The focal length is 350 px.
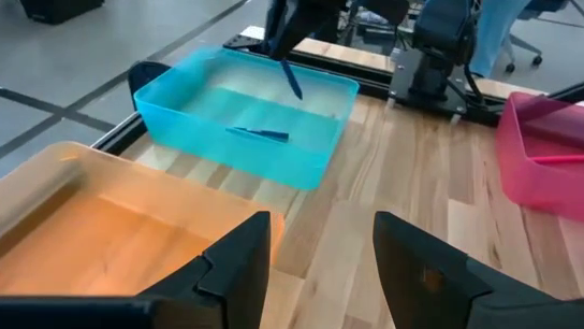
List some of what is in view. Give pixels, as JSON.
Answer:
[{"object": "thin blue pen", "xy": [291, 77]}]

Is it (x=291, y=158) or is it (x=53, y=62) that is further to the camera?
(x=53, y=62)

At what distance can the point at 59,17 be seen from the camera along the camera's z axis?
2740 mm

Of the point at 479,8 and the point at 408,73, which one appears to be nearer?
the point at 479,8

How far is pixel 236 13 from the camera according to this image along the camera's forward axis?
3.199 m

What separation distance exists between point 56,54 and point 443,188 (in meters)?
2.823

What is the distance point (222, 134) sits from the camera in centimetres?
41.3

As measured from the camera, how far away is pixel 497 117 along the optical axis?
55.4cm

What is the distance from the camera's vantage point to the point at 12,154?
166.3cm

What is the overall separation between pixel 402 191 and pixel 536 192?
16.0cm

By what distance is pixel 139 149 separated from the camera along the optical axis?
0.455m

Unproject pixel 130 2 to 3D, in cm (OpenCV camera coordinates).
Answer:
(-150.8, -150.8, 325.9)

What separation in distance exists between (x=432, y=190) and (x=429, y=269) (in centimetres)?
39.8

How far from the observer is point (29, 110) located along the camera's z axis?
193.7cm

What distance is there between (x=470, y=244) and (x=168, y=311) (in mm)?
410

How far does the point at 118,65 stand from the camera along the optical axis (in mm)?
2374

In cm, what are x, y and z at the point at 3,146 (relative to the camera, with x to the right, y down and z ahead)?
(-140.6, -8.6, 169.8)

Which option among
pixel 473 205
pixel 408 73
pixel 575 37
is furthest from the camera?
pixel 575 37
